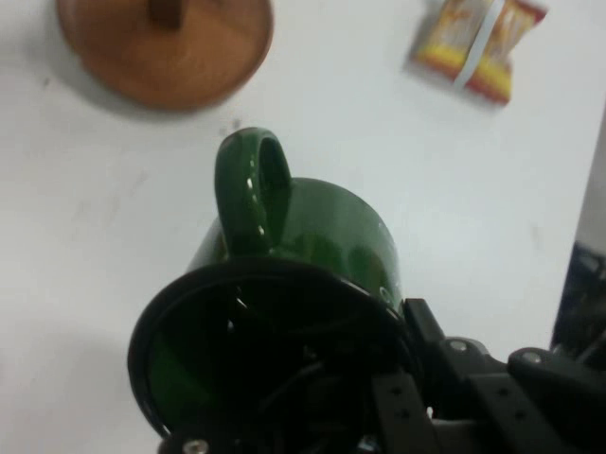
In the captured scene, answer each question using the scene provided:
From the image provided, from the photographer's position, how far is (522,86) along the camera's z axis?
0.463m

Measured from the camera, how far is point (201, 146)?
397 millimetres

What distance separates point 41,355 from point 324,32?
0.976 feet

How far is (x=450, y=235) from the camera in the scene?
1.376ft

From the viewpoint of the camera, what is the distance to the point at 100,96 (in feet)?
1.278

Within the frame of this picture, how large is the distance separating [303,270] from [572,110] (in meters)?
0.414

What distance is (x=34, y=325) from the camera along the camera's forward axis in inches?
13.79

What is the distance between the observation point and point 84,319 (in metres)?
0.357

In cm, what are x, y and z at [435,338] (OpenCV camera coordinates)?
(3.4, 2.9, 15.1)

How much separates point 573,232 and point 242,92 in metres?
0.272

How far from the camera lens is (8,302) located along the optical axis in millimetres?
350

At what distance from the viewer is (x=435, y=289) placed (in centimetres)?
40.8

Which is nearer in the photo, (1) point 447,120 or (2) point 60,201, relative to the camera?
(2) point 60,201

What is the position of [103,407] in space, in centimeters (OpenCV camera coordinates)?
(-12.1, 10.9, 34.9)

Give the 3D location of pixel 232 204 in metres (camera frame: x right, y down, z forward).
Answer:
(-0.016, -0.005, 0.130)

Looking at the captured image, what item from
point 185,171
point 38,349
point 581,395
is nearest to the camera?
point 581,395

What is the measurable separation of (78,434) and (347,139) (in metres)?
0.262

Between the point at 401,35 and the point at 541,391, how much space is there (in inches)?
14.52

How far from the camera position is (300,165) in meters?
0.408

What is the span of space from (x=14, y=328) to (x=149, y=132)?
0.491 feet

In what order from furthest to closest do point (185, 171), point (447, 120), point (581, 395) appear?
1. point (447, 120)
2. point (185, 171)
3. point (581, 395)

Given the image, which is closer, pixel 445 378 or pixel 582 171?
pixel 445 378

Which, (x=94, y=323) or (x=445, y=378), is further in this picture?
(x=94, y=323)
